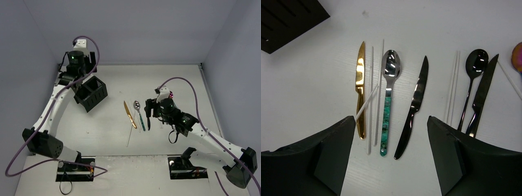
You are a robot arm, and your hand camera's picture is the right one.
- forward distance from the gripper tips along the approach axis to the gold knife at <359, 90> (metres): 0.156
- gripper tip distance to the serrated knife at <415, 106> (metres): 0.174
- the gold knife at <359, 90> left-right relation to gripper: left
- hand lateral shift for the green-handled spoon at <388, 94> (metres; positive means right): -0.004
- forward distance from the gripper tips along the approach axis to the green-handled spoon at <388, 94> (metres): 0.136
